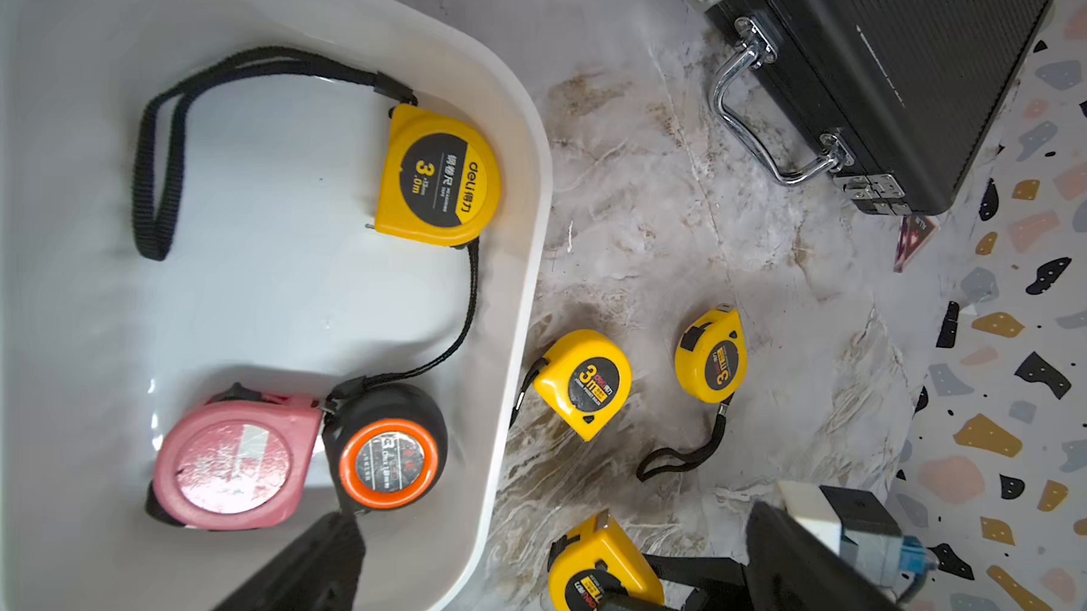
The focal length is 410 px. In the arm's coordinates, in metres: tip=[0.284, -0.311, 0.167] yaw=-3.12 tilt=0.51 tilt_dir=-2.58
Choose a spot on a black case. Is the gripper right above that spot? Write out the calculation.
Black case: at (900, 14)
Spot straight below the gripper: (440, 340)
Error right in the image: about 0.259 m
Error up in the image: about 0.171 m
Image right, in the arm's axes = (cos(yaw), sin(yaw)) = (cos(-3.12), sin(-3.12)) = (-1.000, -0.022)
Image up, in the arm's axes = (-sin(yaw), cos(yaw)) = (0.022, -1.000)
Move = error right * image right + error up * image up = 0.259 * (-1.000, -0.022) + 0.171 * (0.022, -1.000) = (-0.255, -0.177) m
Goal = tip + move = (0.284, -0.311) + (-0.255, -0.177) = (0.029, -0.488) m
Length of the move = sqrt((-0.255)^2 + (-0.177)^2) = 0.310 m
Lined up (within 0.02 m)? 0.310 >= 0.02, so no
